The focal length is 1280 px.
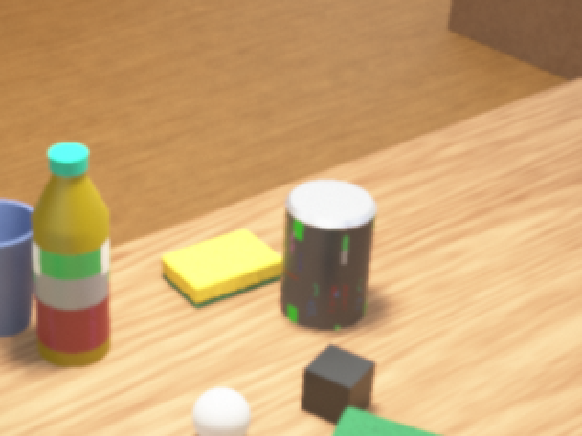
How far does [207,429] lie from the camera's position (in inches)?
36.61

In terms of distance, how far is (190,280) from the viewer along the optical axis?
1099 mm

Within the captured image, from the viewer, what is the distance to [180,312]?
1.10 meters

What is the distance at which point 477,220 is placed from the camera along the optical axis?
126.4 cm

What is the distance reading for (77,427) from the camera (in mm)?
959

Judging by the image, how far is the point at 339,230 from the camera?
3.385 ft

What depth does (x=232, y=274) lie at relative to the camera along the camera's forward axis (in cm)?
111.1
